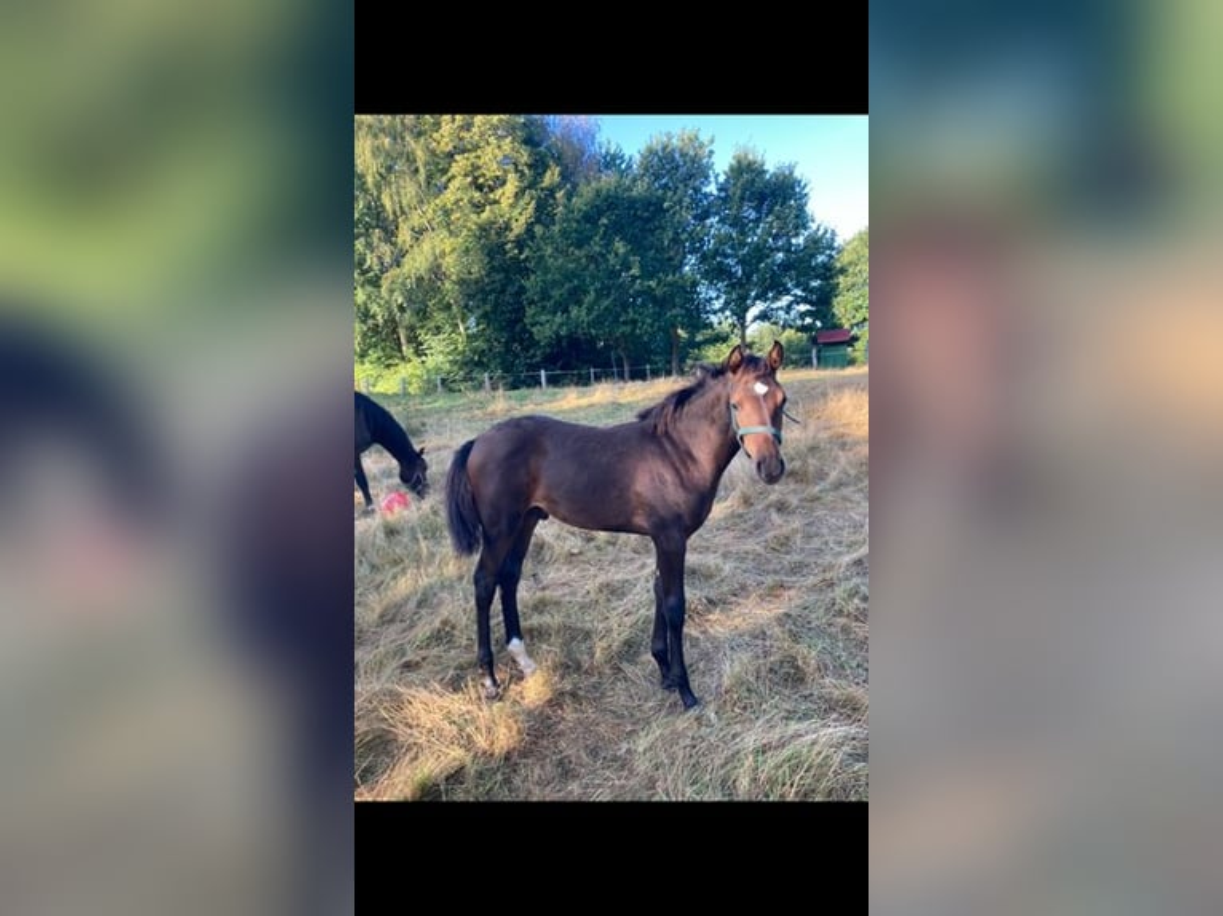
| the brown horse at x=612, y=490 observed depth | 223.2 cm. |
